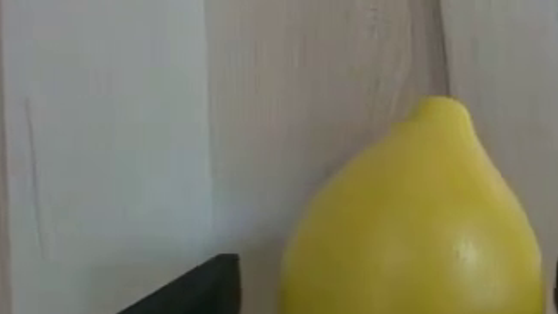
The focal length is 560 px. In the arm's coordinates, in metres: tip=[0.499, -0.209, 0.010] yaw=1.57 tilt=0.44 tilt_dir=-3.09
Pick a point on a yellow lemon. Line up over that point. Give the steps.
Yellow lemon: at (414, 313)
Where the gripper would land: (412, 279)
Offset right in the picture ≈ -0.002 m
Offset up in the picture ≈ -0.003 m
Picture right, in the arm's axes = (cos(yaw), sin(yaw)) = (cos(1.57), sin(1.57)) = (0.001, 1.000)
Picture up, in the arm's axes = (-sin(yaw), cos(yaw)) = (-1.000, 0.001)
Move = offset right · picture right + offset up · picture up = -0.002 · (0.001, 1.000) + (-0.003) · (-1.000, 0.001) = (0.003, -0.002) m
New position = tip + move = (0.499, -0.209) + (0.003, -0.002) = (0.502, -0.211) m
Length of the move = √(0.003² + (-0.002)²) = 0.004 m
Lined up before moving (within 0.02 m)? 0.004 < 0.02, so yes
